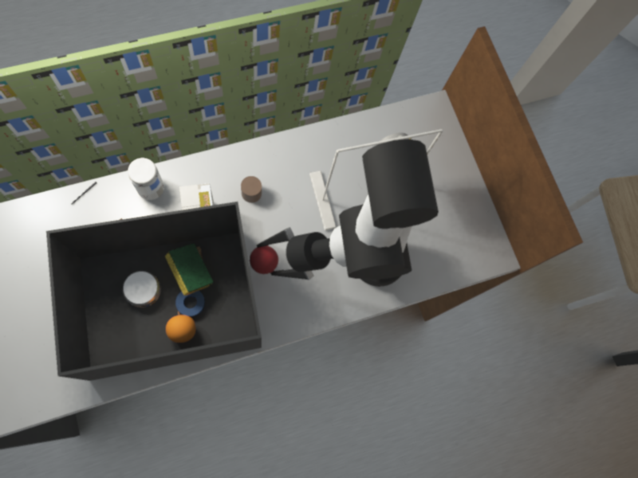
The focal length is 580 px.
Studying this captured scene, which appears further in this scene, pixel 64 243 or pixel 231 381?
pixel 231 381

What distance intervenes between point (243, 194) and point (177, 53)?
1.410 ft

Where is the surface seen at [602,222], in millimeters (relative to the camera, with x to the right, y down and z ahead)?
(1281, -74, 2616)

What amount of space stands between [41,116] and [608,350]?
2317 millimetres

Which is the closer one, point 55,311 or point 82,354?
point 55,311

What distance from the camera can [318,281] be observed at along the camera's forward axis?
4.767ft

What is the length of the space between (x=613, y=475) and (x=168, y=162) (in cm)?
210.3

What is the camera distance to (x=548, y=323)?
2460 mm

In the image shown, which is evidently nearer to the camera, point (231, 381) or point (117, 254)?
point (117, 254)

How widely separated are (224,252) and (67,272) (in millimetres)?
363

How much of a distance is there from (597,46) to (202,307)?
1.980 m

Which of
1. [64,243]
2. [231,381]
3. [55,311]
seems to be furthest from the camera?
[231,381]

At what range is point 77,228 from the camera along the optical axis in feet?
3.967

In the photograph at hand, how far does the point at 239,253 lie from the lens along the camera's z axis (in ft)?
4.757

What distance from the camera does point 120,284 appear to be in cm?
140.1

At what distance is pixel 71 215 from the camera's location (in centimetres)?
143.8

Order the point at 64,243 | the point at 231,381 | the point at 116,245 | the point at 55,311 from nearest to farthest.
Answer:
the point at 55,311 < the point at 64,243 < the point at 116,245 < the point at 231,381

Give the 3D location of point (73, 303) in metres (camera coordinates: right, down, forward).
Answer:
(-0.547, 0.145, 1.291)

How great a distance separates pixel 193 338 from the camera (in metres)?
1.382

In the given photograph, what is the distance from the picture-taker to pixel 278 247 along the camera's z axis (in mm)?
1467

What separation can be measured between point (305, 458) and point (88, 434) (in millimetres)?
819

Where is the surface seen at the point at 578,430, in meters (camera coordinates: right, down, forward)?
(1.053, 0.778, 2.348)

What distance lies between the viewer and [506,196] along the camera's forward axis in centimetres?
148.0
